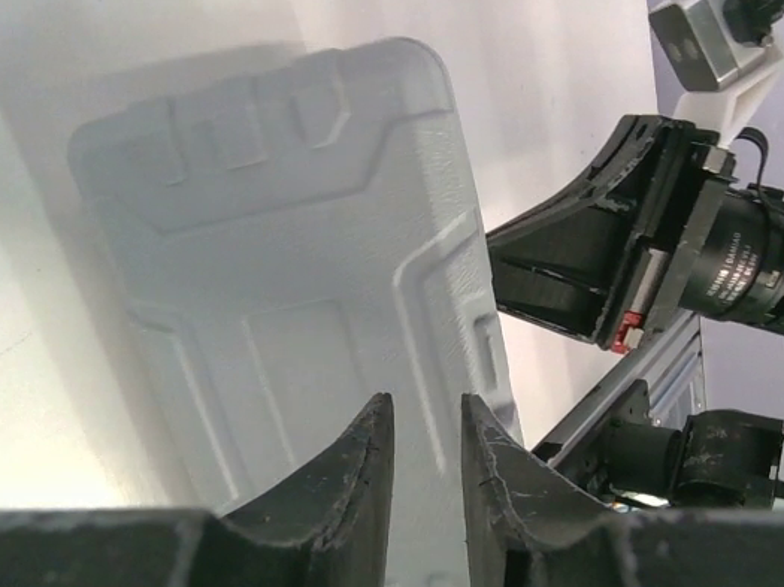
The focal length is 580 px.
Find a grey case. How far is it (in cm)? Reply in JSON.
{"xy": [288, 214], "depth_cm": 17.7}
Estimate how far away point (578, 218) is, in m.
0.26
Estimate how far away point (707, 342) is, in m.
0.77
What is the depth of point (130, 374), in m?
0.22
